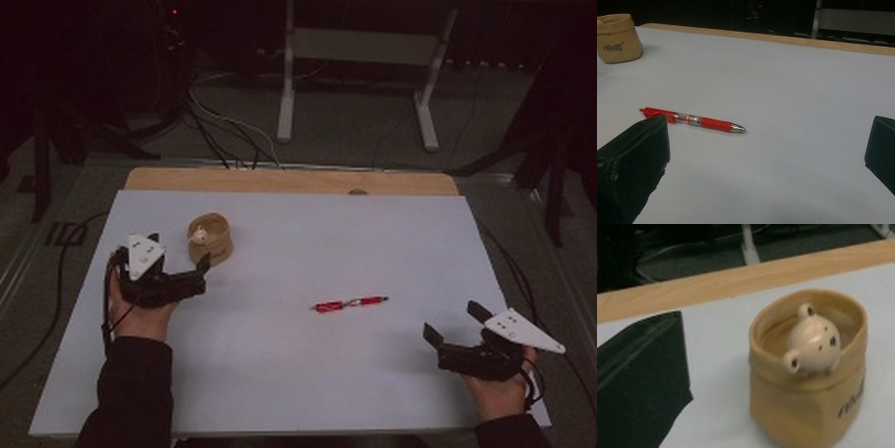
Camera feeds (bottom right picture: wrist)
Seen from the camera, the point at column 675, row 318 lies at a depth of 3.6 inches.
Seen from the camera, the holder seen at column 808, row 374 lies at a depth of 7.2 inches.
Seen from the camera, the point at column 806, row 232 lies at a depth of 76.1 inches.
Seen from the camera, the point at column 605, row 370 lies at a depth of 2.8 inches.
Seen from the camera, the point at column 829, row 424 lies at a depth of 8.2 inches.
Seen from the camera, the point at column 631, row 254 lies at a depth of 73.2 inches.
